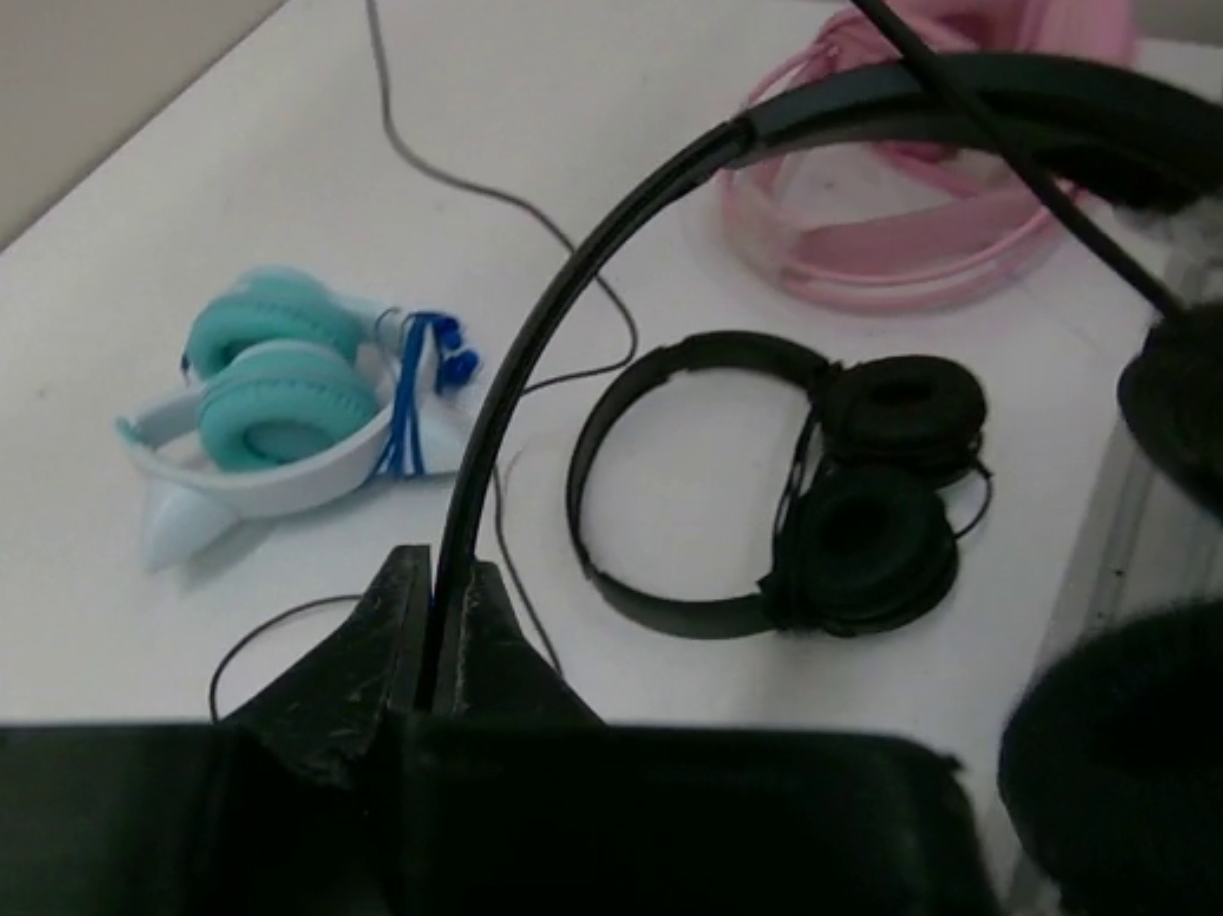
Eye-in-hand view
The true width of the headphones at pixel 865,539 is 0.164 m.
